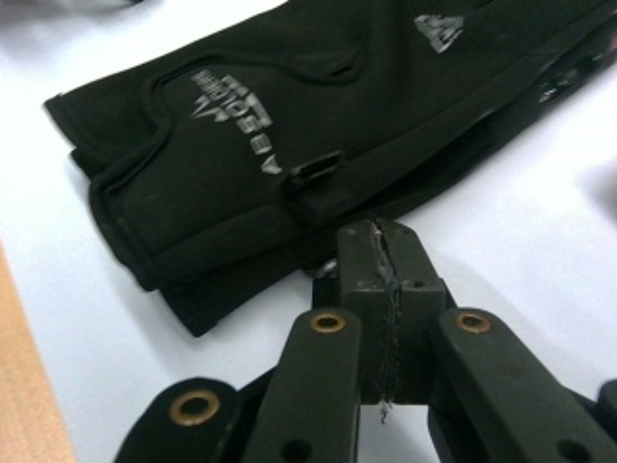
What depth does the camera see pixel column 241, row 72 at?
approximately 13.1 cm

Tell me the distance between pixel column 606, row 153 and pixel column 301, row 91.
approximately 10.3 cm

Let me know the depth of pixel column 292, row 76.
approximately 13.3 cm

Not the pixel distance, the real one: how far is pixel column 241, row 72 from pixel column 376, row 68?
approximately 4.4 cm

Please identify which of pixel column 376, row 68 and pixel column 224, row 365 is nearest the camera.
pixel column 224, row 365

